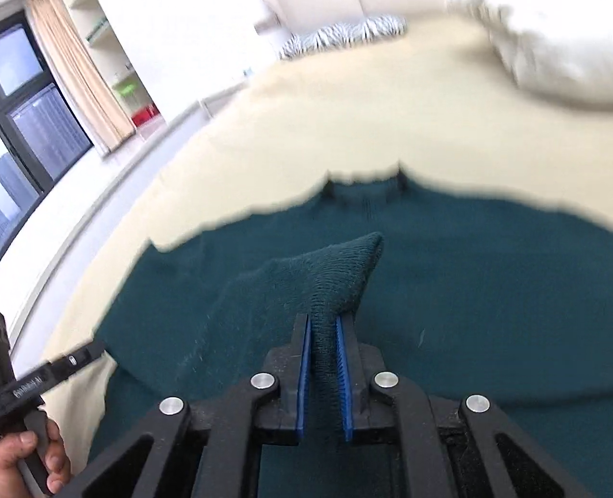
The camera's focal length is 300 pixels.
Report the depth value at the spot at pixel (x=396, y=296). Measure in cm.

It's 22.7 centimeters away.

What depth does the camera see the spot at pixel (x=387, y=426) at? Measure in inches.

The camera is 2.5 inches from the spot at pixel (x=387, y=426).

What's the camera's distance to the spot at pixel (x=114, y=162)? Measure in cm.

The depth is 185.1 centimeters.

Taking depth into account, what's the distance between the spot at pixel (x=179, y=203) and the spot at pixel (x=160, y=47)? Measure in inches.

About 68.9 inches.

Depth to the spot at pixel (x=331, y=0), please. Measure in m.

I'd say 1.200 meters.

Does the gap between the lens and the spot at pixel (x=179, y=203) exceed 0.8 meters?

no

